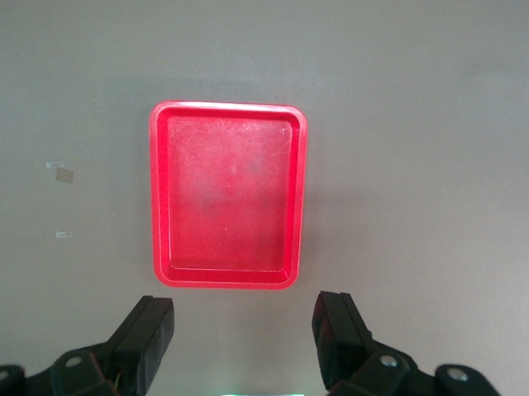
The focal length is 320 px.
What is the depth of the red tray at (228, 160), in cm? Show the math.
True size ≈ 32.7 cm
Edges: (222, 287), (229, 103)
Size in the image = √((229 - 222)² + (287 - 103)²) = 184 px
Depth = focal length · true size / size in the image = 320 · 32.7 / 184 = 56.9 cm
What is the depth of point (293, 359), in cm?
65.8
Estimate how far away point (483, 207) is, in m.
0.602
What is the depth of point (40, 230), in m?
0.589
